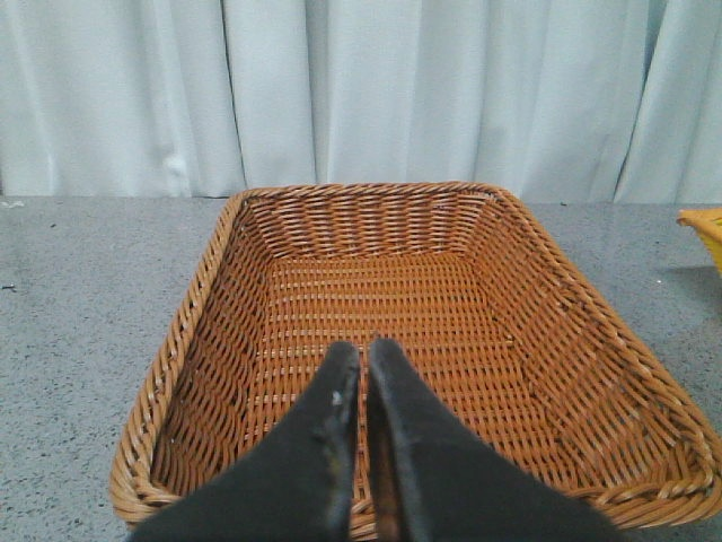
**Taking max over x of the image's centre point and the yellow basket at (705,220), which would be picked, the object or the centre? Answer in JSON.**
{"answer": "the object"}

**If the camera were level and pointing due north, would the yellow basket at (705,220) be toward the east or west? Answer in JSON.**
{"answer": "east"}

